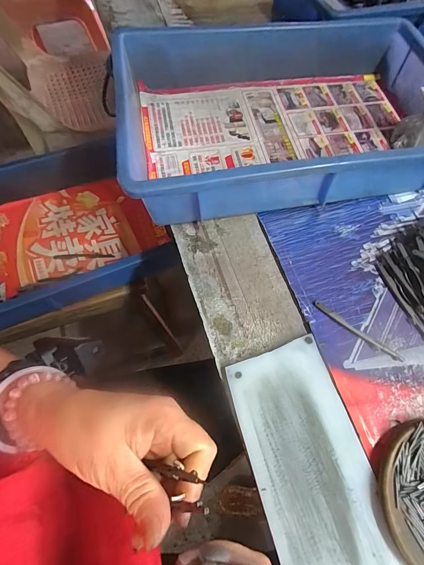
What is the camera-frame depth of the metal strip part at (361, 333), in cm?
31.2
